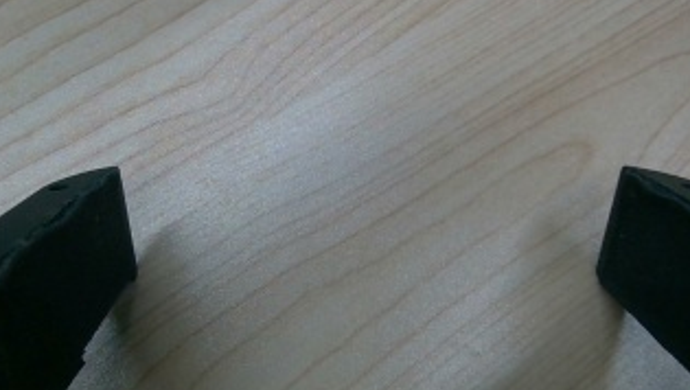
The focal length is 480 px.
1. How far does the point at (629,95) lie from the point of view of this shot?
12 cm
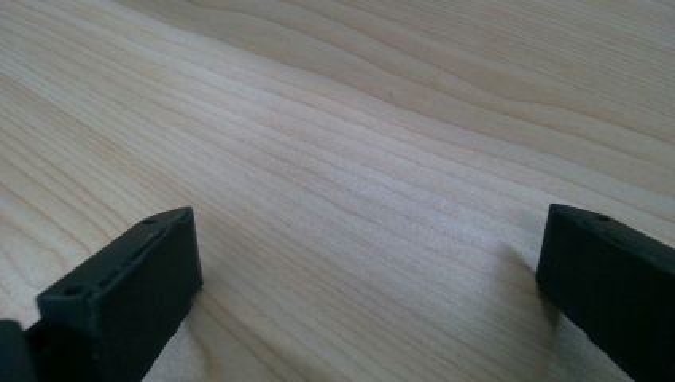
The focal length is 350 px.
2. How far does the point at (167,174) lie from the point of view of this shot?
11 cm
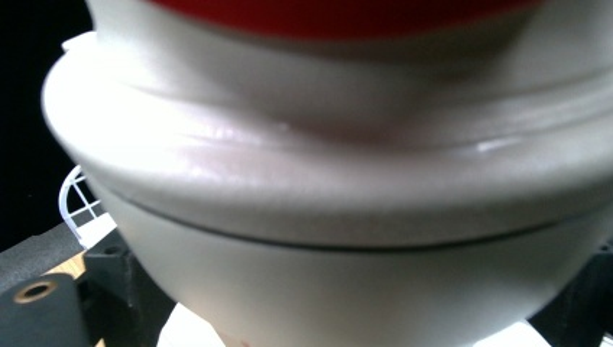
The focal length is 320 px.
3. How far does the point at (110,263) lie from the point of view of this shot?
7 cm
